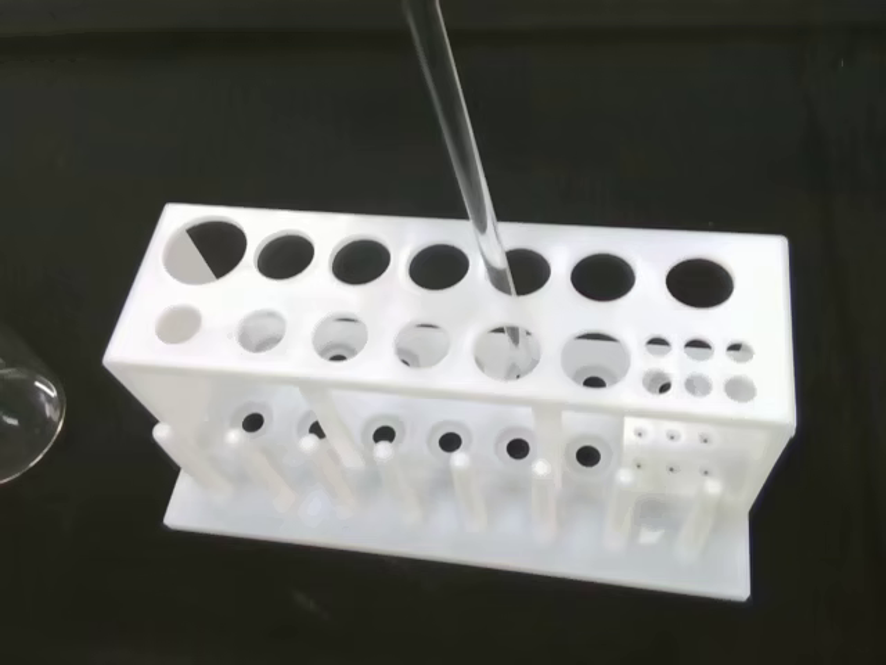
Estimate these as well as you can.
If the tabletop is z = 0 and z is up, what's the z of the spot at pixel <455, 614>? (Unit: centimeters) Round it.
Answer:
About 0 cm.
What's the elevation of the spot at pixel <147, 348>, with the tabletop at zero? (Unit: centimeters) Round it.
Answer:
About 9 cm.
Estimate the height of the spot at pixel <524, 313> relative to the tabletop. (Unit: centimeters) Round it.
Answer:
About 9 cm.
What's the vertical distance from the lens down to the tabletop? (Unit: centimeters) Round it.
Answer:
About 33 cm.
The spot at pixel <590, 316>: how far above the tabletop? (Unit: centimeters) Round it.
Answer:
About 9 cm.
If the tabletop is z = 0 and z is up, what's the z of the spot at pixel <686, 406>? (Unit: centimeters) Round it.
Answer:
About 9 cm.
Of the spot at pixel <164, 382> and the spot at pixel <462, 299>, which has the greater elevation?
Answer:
The spot at pixel <462, 299>.
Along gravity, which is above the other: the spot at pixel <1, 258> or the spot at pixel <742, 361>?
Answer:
The spot at pixel <742, 361>.
